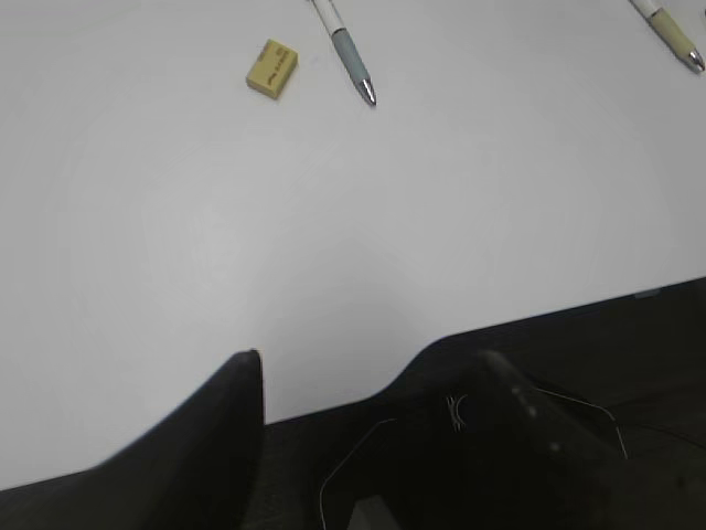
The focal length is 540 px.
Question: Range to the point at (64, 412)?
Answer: That's 296 millimeters.

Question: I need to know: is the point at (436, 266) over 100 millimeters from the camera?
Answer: yep

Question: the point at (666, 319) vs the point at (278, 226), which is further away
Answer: the point at (666, 319)

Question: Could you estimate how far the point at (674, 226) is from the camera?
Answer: Somewhere near 364 millimeters.

